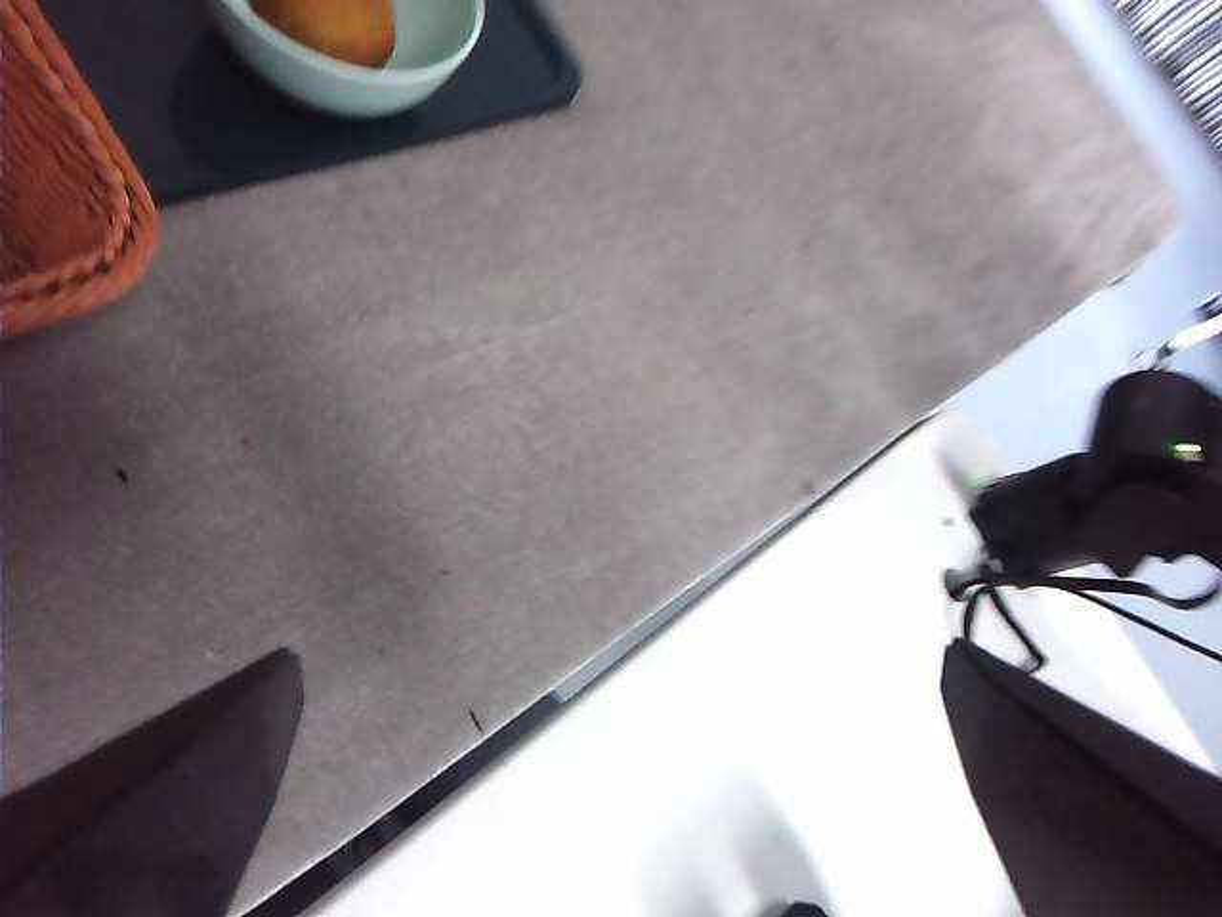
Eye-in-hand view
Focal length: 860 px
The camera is 35 centimeters above the table.
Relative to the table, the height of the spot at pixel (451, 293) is 0 centimeters.
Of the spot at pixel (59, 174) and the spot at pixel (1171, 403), the spot at pixel (1171, 403) is higher.
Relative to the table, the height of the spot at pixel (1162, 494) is 12 centimeters.
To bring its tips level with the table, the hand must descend 24 centimeters.
